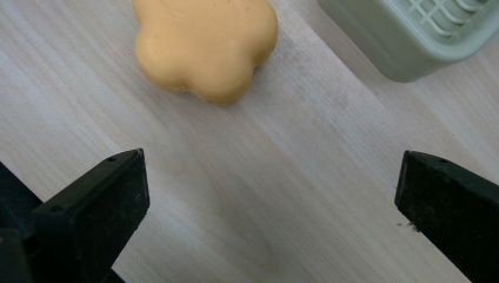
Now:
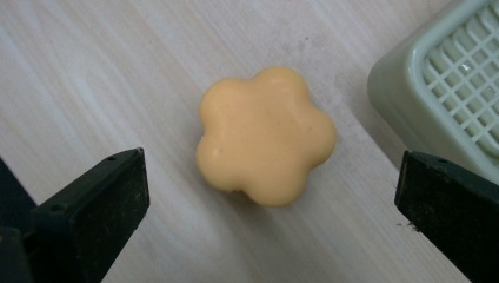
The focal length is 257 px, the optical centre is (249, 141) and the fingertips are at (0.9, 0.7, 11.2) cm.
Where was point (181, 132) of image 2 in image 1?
[125, 47]
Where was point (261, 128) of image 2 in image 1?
[196, 11]
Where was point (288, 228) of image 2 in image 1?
[241, 130]
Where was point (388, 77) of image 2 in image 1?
out of view
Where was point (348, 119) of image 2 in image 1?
[298, 23]
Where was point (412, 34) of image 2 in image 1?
out of view
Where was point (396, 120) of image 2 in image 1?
[344, 17]
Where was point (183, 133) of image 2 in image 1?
[126, 48]
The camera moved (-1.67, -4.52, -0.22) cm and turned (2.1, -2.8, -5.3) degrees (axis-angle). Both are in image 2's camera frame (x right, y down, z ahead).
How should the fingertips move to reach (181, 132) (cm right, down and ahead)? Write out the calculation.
Same point in image 1: (125, 47)
Lens distortion: small
With the camera's turn undone = (125, 47) rotated by (-2.1, 2.8, 5.3) degrees = (150, 49)
Disparity in y = 49 - 132 = -83 px
Pixels from centre = 49 - 141 = -92 px
Depth = (focal length * move down - pixels from centre * move ahead) / disparity = (257 * (-4.52) - (-92) * (-0.22)) / (-83) = (-1161.64 - 20.24) / (-83) = -1181.88 / (-83) = 14.2 cm
Right of the camera = (x - centre x) * depth / focal length = (181 - 249) * 14.2 / 257 = -3.8 cm
Down from the camera = (y - centre y) * depth / focal length = (132 - 141) * 14.2 / 257 = -0.5 cm
From the fingertips = (right, down, depth) - fingertips = (-3.8, -0.5, 14.2) - (0.9, 0.7, 11.2) = (-4.7, -1.2, 3.0) cm
Between the fingers? no
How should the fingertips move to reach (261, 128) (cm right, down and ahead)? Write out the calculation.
Same point in image 1: (196, 11)
Lens distortion: small
With the camera's turn undone = (196, 11) rotated by (-2.1, 2.8, 5.3) degrees = (221, 20)
Disparity in y = 20 - 128 = -108 px
Pixels from centre = 20 - 141 = -121 px
Depth = (focal length * move down - pixels from centre * move ahead) / disparity = (257 * (-4.52) - (-121) * (-0.22)) / (-108) = (-1161.64 - 26.62) / (-108) = -1188.26 / (-108) = 11.0 cm
Right of the camera = (x - centre x) * depth / focal length = (261 - 249) * 11.0 / 257 = 0.5 cm
Down from the camera = (y - centre y) * depth / focal length = (128 - 141) * 11.0 / 257 = -0.6 cm
From the fingertips = (right, down, depth) - fingertips = (0.5, -0.6, 11.0) - (0.9, 0.7, 11.2) = (-0.4, -1.3, -0.2) cm
Between the fingers? maybe
